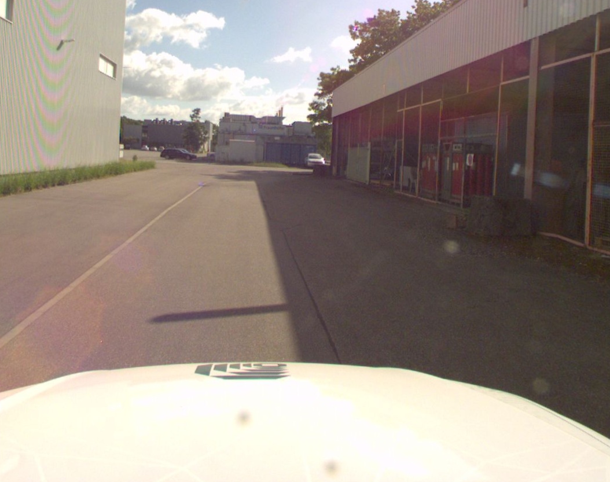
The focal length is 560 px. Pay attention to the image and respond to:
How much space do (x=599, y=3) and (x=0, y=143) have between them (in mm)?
17888

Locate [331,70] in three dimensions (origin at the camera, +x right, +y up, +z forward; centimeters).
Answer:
(212, 1469, 4818)

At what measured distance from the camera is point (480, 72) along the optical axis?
24.7m

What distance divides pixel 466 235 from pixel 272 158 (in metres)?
55.5

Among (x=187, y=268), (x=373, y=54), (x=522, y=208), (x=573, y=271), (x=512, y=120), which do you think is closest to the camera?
(x=187, y=268)

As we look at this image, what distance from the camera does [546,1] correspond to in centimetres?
1077

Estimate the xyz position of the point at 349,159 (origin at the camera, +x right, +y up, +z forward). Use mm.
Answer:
(2347, 4688, 32581)

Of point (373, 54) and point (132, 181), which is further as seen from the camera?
point (373, 54)

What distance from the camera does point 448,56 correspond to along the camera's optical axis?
625 inches

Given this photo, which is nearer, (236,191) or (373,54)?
(236,191)

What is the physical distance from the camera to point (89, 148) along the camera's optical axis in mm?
29235

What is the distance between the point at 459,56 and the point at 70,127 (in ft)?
61.6

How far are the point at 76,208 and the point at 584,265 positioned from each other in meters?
10.2

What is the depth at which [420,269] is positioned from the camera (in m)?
7.94

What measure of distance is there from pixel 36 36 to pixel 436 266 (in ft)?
63.5

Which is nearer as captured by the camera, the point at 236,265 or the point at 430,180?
the point at 236,265

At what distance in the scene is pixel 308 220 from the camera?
41.9ft

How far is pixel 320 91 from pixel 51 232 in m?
40.4

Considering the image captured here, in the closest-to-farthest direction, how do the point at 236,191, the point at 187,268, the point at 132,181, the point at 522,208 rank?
1. the point at 187,268
2. the point at 522,208
3. the point at 236,191
4. the point at 132,181

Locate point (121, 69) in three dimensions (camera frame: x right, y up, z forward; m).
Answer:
(-12.35, 11.19, 35.00)

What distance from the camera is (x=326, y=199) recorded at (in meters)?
19.2

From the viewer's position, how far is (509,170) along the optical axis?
57.1ft

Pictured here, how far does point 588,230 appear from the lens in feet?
32.9
